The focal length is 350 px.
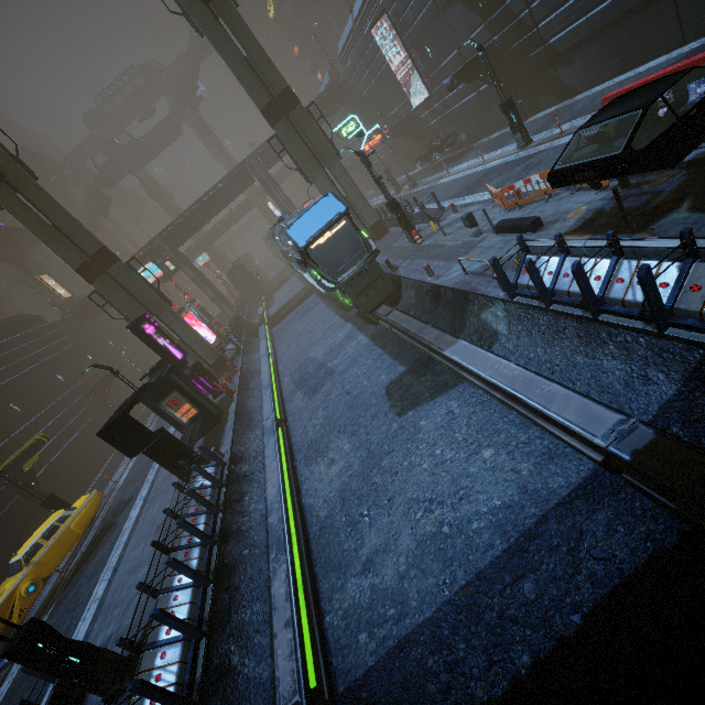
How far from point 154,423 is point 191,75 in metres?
66.5

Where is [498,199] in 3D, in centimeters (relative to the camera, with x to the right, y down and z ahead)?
(572, -598, 1382)

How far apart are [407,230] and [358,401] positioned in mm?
9888

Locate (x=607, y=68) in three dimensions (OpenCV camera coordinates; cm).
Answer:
(1261, -1403, 1744)

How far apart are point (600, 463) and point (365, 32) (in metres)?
37.5

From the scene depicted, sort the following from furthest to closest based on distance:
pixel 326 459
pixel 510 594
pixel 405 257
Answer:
pixel 405 257 → pixel 326 459 → pixel 510 594

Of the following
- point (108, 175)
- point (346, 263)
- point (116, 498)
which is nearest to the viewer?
point (346, 263)

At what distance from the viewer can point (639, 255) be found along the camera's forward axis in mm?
6418

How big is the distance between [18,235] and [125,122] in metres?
50.9

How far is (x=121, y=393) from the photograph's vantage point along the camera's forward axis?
119 feet

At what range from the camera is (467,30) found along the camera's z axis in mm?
22109

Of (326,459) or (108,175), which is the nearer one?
(326,459)

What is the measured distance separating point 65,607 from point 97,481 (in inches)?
571

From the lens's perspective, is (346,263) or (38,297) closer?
(346,263)

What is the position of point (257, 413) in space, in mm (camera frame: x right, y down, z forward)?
(-4621, 2965, 17094)

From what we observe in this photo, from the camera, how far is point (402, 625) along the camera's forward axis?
6.05 m

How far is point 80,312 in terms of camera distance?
127 feet

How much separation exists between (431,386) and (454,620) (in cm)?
589

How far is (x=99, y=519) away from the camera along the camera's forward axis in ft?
59.0

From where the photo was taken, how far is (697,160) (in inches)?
332

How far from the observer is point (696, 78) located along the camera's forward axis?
23.9ft

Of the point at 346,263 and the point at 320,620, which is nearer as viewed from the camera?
the point at 320,620

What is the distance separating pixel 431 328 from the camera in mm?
11422
